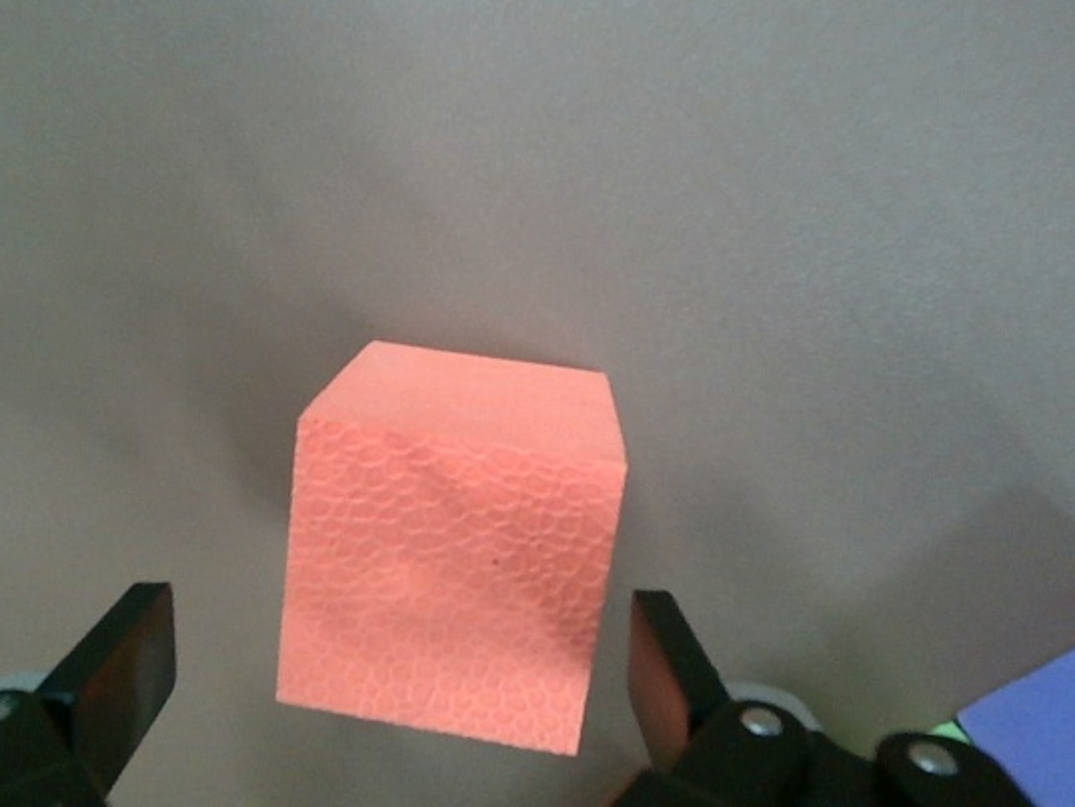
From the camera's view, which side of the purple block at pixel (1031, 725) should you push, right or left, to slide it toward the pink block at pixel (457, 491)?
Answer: Right
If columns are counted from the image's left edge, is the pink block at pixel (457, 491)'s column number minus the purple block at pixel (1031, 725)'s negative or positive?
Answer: Negative
